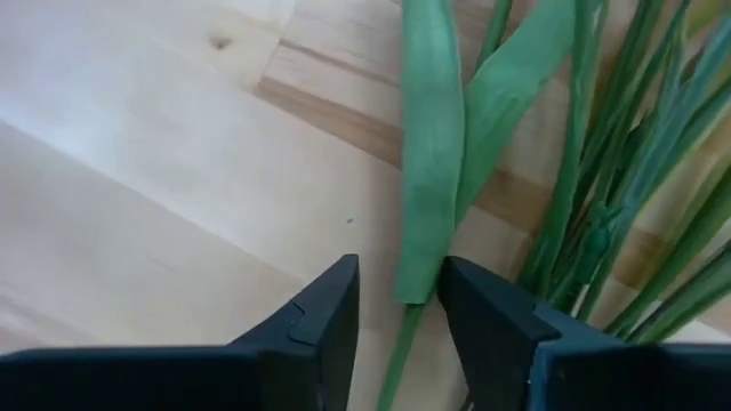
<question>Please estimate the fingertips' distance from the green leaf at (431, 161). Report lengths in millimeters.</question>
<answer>I estimate 35 mm.</answer>
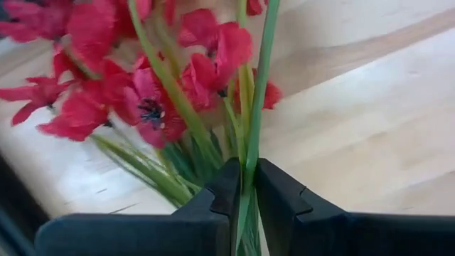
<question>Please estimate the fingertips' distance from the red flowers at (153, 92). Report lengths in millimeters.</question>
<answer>I estimate 60 mm.</answer>
